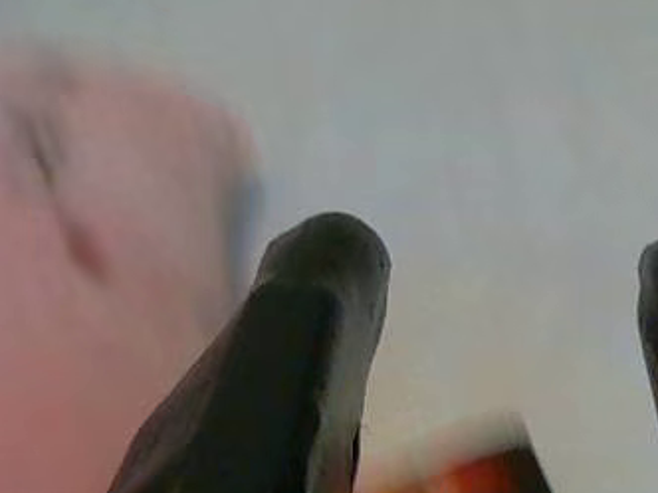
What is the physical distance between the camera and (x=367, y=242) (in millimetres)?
102

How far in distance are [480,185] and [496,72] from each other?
0.294 ft

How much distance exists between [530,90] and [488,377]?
0.170m

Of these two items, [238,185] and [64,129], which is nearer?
[64,129]

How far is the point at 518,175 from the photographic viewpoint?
1.020ft

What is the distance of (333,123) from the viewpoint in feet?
1.210

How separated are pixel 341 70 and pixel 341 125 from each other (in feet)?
0.179

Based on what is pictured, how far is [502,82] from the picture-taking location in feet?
1.208

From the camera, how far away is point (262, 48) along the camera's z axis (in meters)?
0.447

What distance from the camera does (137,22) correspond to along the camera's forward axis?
514 mm

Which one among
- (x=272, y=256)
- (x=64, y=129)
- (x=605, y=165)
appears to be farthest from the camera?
(x=605, y=165)

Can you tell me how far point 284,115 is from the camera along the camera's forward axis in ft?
1.261

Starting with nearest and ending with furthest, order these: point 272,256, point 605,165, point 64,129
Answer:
point 272,256 → point 64,129 → point 605,165

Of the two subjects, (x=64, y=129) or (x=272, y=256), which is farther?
(x=64, y=129)

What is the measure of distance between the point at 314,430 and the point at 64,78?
21.4 cm

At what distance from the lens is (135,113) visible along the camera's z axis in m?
0.266

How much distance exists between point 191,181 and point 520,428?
13.2 cm

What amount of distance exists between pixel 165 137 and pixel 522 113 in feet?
0.512

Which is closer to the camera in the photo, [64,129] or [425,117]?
[64,129]

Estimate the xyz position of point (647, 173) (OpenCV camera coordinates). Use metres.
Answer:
(0.121, -0.027, 0.294)

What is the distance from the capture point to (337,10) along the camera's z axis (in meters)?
0.467

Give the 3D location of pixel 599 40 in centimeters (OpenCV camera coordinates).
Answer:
(13.2, -10.1, 37.8)

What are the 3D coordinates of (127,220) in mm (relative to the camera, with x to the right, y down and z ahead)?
(-52, -7, 222)
